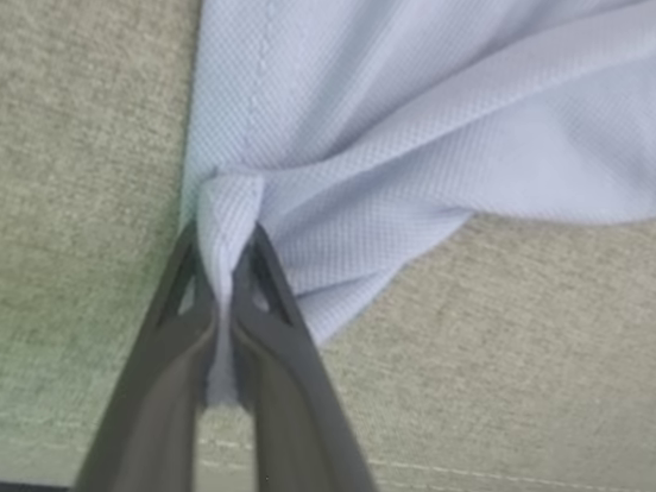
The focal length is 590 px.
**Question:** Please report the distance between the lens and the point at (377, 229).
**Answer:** It's 11.1 cm away.

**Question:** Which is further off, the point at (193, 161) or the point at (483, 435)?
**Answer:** It's the point at (483, 435).

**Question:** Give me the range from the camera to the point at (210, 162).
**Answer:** Close to 9.6 cm.

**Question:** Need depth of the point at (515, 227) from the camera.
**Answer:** Around 13.5 cm.

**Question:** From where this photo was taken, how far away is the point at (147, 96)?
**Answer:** The camera is 8.8 cm from the point at (147, 96).

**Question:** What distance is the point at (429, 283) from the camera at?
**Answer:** It's about 12.7 cm away.

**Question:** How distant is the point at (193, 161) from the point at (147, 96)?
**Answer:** Looks like 1.3 cm.

